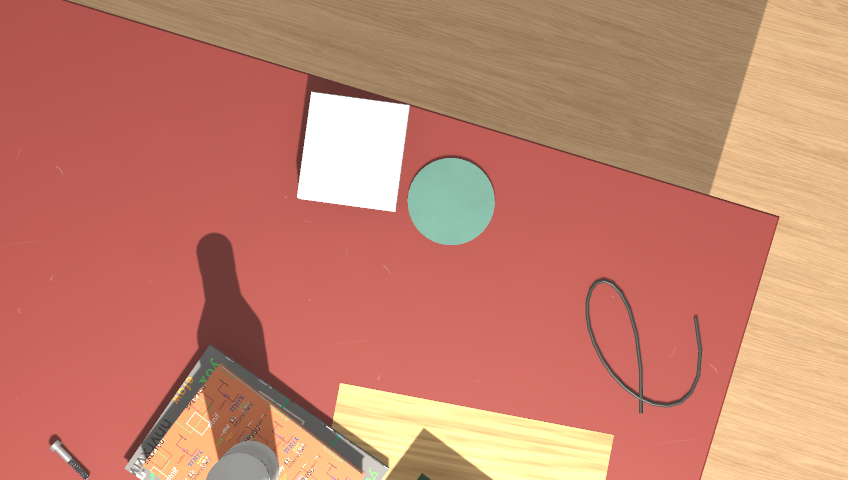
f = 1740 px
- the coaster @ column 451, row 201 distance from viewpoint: 1.82 metres.
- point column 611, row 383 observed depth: 1.83 metres.
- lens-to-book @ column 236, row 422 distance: 1.78 metres.
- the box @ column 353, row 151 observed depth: 1.78 metres.
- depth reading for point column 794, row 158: 2.74 metres.
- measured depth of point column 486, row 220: 1.82 metres.
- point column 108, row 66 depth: 1.83 metres.
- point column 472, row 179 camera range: 1.82 metres.
